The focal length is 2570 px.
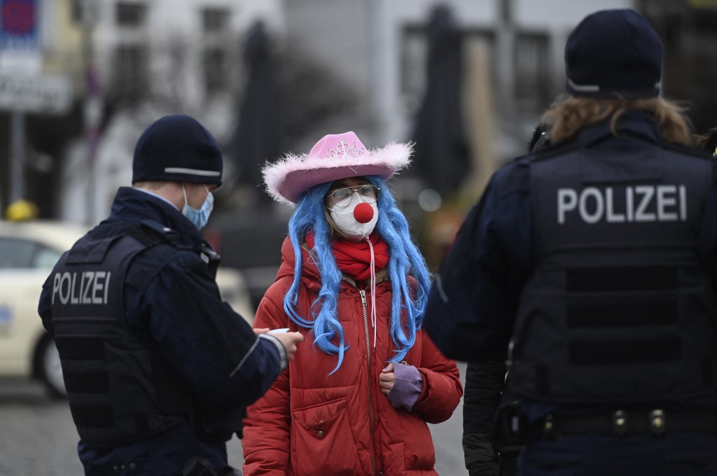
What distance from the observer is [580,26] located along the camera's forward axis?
651cm

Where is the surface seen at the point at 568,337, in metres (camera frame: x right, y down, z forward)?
(0.50, 0.24, 6.17)

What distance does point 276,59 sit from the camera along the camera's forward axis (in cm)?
7225

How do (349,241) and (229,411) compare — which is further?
(349,241)

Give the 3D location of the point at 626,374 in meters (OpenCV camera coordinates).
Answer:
(0.64, 0.32, 6.13)

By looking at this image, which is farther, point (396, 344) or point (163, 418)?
point (396, 344)

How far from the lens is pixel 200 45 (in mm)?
75375

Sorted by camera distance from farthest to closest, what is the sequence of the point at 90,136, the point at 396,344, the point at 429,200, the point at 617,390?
the point at 429,200
the point at 90,136
the point at 396,344
the point at 617,390

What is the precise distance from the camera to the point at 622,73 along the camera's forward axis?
639cm

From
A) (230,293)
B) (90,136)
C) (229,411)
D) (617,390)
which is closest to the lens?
(617,390)

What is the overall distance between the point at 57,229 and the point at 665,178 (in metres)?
20.4

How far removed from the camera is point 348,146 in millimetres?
9008

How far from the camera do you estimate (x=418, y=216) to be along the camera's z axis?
44.0m

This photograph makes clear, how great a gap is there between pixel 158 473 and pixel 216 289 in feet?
1.76

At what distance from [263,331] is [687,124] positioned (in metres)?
1.66

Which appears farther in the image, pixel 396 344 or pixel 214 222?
pixel 214 222

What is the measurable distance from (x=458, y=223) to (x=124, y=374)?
109 feet

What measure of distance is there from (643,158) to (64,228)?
20579 mm

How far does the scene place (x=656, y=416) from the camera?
6133 millimetres

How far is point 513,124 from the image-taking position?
258 feet

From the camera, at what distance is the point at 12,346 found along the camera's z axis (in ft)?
81.9

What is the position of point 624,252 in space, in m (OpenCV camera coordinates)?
(0.64, 0.03, 6.18)

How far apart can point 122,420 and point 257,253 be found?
2886cm
